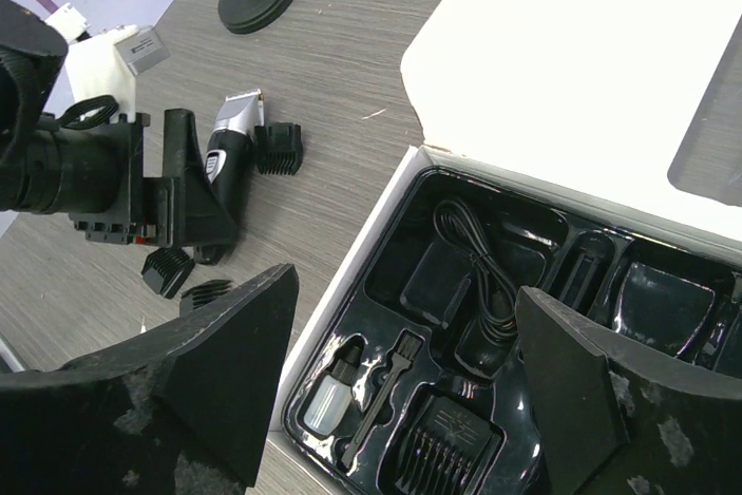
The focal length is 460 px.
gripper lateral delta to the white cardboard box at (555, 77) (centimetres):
10 to the right
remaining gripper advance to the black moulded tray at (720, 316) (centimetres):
3
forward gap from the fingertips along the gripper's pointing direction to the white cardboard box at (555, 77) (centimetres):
19
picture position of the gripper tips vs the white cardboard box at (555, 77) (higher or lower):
lower
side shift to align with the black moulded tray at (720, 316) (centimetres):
15 to the right
